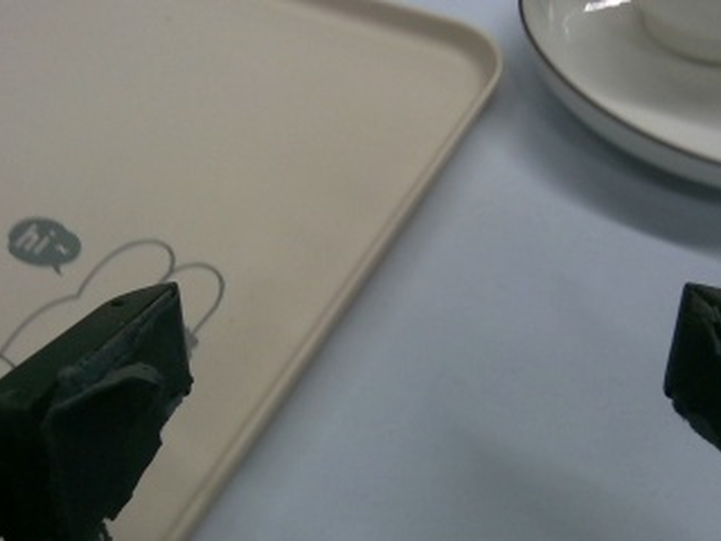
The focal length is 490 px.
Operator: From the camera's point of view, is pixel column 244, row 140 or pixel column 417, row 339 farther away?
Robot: Pixel column 244, row 140.
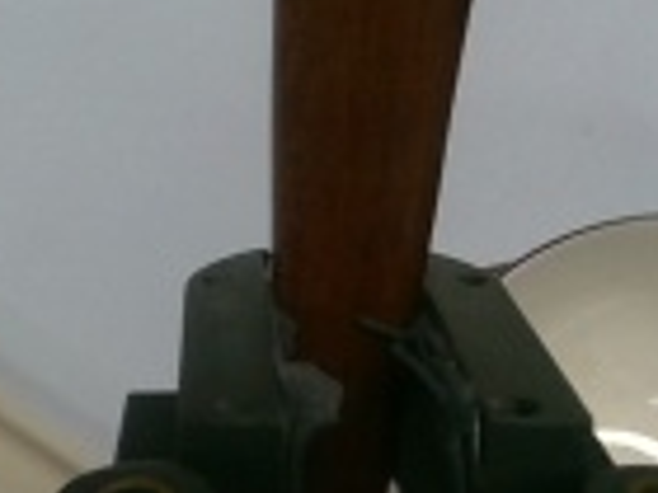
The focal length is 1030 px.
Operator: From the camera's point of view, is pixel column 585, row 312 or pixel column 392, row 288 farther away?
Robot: Pixel column 585, row 312.
